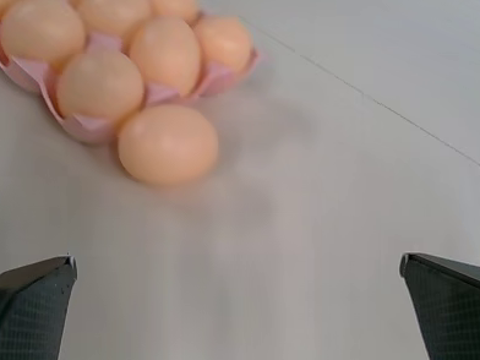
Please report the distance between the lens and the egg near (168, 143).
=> 21.7 cm
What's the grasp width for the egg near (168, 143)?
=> 4.7 cm
